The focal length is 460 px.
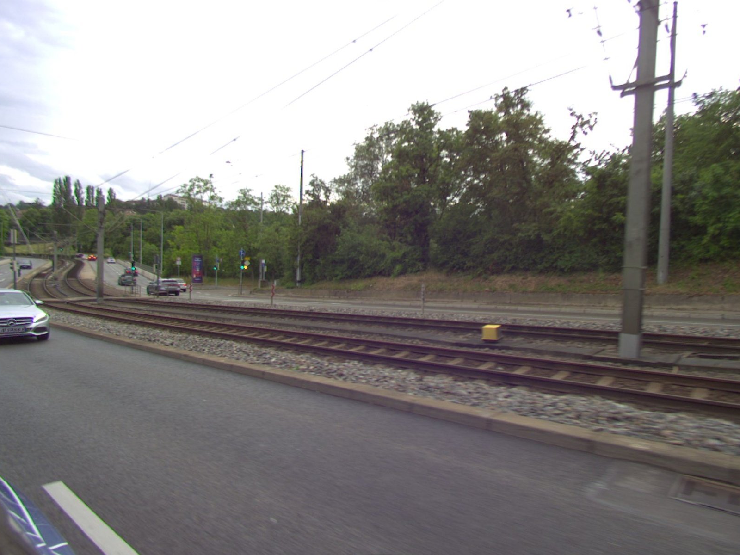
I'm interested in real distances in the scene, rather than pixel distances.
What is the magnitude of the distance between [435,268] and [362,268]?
5726mm

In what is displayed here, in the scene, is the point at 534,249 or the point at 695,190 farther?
the point at 534,249

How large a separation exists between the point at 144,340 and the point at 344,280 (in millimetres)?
24479

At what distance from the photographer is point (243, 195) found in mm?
65914

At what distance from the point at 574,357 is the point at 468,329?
3417 millimetres

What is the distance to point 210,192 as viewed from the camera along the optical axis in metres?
70.5

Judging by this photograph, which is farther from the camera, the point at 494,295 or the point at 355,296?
the point at 355,296

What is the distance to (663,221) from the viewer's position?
1914cm

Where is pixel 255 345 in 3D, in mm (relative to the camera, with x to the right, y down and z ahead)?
(-2697, 1564, 10988)

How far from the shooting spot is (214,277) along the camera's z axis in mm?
75312

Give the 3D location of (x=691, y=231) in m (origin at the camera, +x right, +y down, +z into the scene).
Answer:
(14.15, -1.99, 19.82)

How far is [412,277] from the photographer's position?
30659 mm

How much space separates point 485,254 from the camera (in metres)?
26.4

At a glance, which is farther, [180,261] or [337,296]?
[180,261]

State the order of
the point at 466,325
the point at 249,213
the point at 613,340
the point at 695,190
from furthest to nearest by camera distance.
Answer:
the point at 249,213 → the point at 695,190 → the point at 466,325 → the point at 613,340

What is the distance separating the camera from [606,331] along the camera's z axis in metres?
11.4

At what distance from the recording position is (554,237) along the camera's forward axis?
22.7 meters

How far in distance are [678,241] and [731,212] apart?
232cm

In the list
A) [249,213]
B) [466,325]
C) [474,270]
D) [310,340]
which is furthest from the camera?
[249,213]

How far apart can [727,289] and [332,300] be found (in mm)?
23860

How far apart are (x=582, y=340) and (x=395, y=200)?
71.6 ft

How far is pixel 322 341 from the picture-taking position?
11696 millimetres

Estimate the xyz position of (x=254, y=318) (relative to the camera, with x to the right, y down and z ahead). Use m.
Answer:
(-4.59, 1.58, 18.58)
